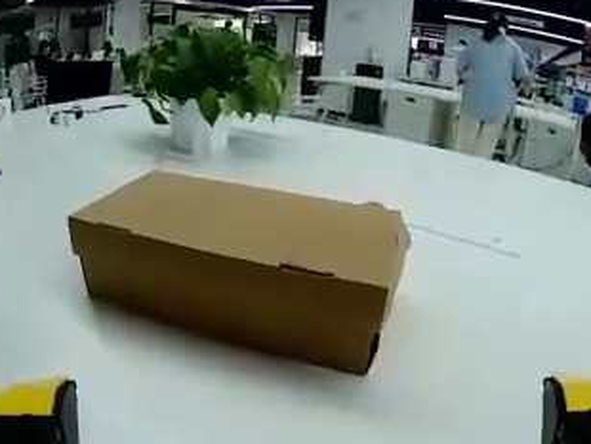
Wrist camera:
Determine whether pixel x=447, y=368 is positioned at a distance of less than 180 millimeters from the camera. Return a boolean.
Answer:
false
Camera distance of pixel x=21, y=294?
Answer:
approximately 362 millimeters
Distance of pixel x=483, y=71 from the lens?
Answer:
approximately 2437 millimeters
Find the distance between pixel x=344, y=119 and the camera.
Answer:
approximately 4936 millimeters
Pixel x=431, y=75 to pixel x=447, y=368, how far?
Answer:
approximately 5830 millimeters
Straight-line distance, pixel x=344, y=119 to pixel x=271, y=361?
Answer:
approximately 4865 millimeters
